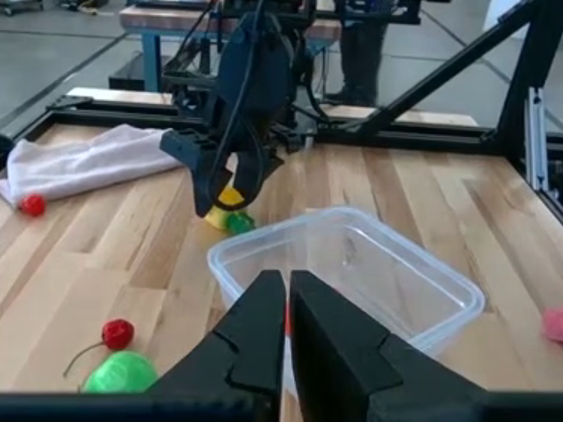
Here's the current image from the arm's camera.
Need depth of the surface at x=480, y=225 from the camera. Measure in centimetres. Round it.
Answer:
61 cm
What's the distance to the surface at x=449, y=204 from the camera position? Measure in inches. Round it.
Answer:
25 in
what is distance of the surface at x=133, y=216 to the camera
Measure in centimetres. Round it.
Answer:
57 cm
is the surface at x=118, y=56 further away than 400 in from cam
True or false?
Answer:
False
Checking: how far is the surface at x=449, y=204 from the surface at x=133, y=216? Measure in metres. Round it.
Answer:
0.40 m
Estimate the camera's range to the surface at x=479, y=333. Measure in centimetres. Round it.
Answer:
45 cm
